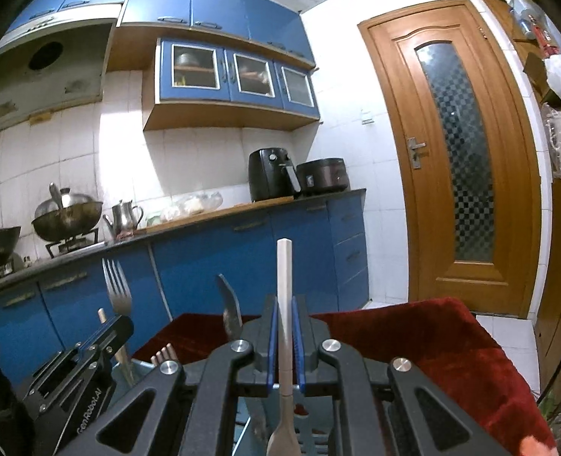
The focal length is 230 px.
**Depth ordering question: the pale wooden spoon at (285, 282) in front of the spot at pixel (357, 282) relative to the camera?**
yes

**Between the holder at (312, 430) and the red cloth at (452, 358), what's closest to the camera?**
holder

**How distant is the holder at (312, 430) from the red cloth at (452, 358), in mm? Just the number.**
202

